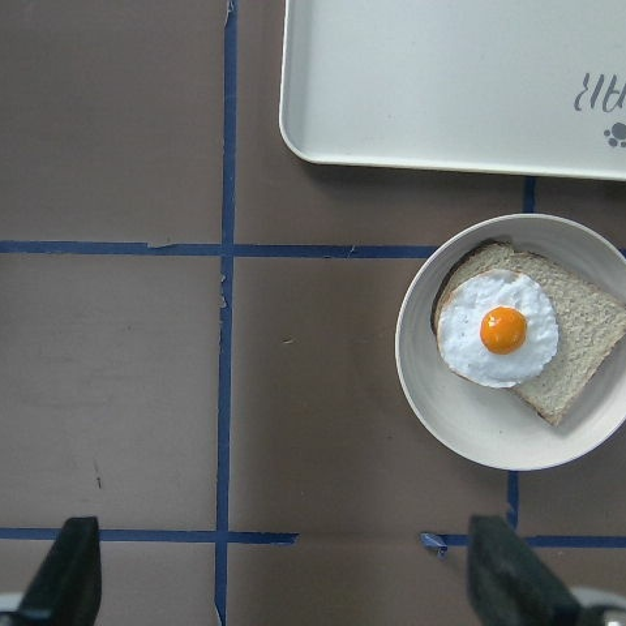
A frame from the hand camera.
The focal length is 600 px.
forward distance from fingertips along the tool axis to the plate at (463, 417) (cm):
32.5
the plate at (463, 417) horizontal side vs hand:
right
